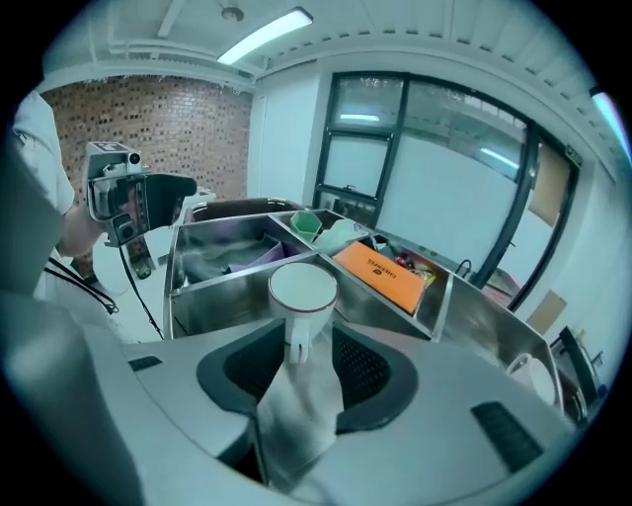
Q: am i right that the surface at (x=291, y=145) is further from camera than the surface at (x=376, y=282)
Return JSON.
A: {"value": true}
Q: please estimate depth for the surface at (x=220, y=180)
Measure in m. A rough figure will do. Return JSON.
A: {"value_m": 2.1}
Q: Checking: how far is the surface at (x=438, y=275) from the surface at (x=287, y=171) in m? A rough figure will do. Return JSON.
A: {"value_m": 2.2}
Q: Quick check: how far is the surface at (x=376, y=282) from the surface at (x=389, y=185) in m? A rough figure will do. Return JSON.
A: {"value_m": 1.9}
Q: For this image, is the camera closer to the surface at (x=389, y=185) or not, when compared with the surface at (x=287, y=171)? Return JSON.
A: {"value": true}
